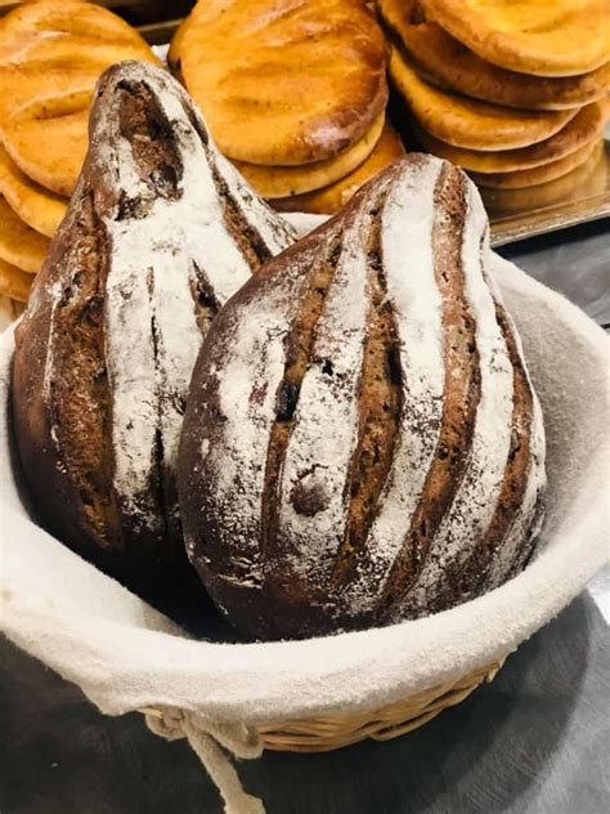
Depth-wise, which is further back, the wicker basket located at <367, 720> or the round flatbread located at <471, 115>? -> The round flatbread.
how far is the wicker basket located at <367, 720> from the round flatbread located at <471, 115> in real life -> Around 20.1 in, point to point.
